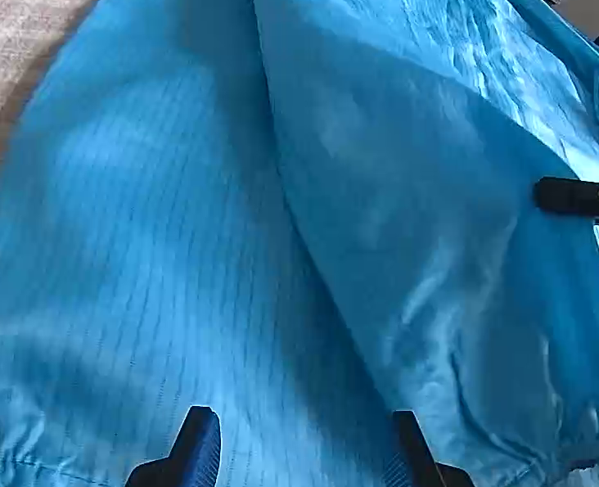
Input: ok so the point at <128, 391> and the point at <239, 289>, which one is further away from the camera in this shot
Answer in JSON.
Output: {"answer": "point at <239, 289>"}
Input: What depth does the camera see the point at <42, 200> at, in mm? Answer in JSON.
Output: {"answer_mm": 176}
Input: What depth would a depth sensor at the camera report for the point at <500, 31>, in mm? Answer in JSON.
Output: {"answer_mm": 462}
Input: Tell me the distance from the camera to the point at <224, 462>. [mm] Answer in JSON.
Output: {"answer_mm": 147}
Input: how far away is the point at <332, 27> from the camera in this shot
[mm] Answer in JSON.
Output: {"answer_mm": 248}
